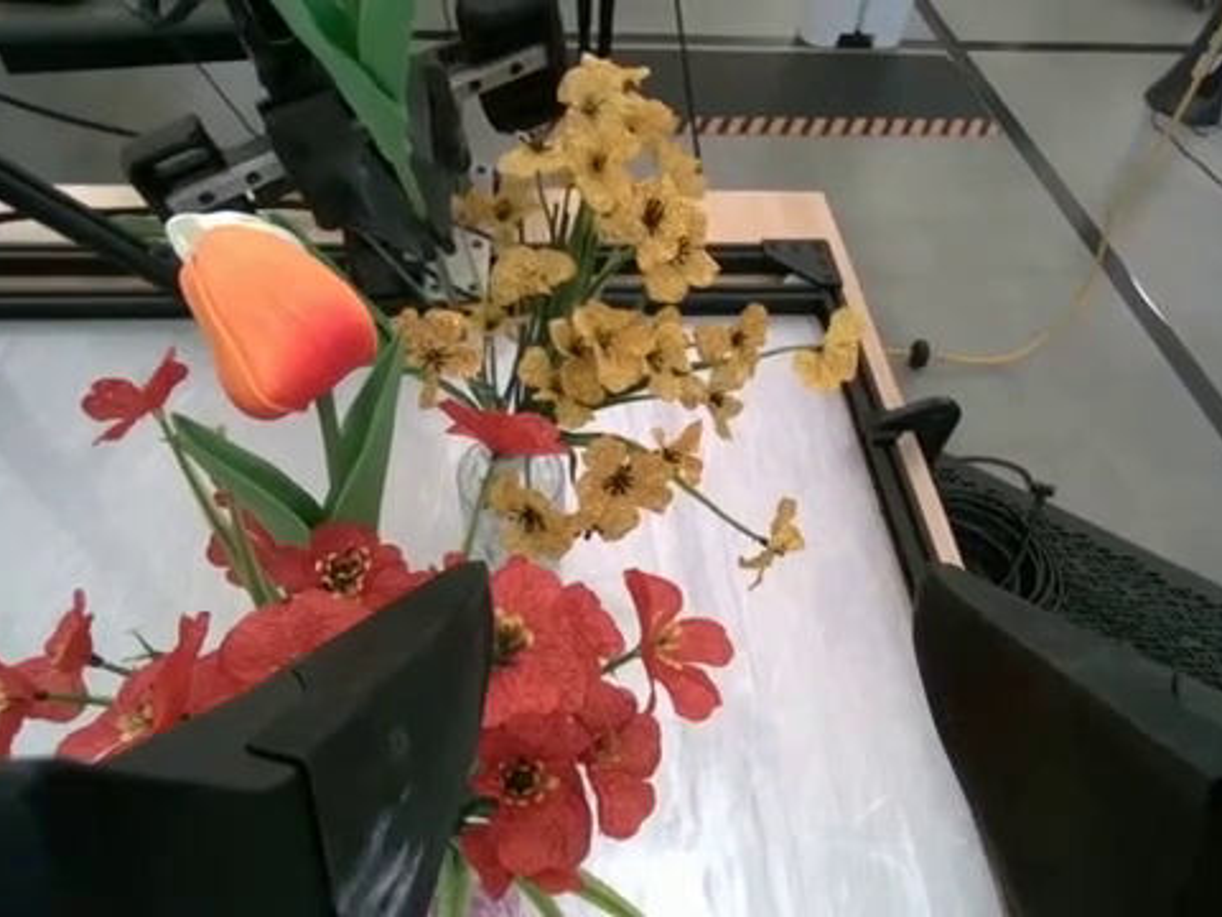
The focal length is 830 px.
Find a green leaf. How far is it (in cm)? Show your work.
Pixel: (273, 497)
Edge pixels: (181, 415), (309, 532)
Span in pixels = sqrt((309 - 181)^2 + (532 - 415)^2) = 173 px
Physical span: about 4.1 cm
Distance from the camera = focal length * physical span / span in pixels = 830 * 4.1 / 173 = 19.7 cm
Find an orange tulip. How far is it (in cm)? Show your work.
Pixel: (283, 319)
Edge pixels: (243, 223), (317, 397)
Span in pixels = sqrt((317 - 243)^2 + (397 - 223)^2) = 189 px
Physical span: about 4.0 cm
Distance from the camera = focal length * physical span / span in pixels = 830 * 4.0 / 189 = 17.6 cm
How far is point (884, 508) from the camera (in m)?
0.59
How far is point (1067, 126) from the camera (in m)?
2.69
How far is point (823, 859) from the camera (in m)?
0.44
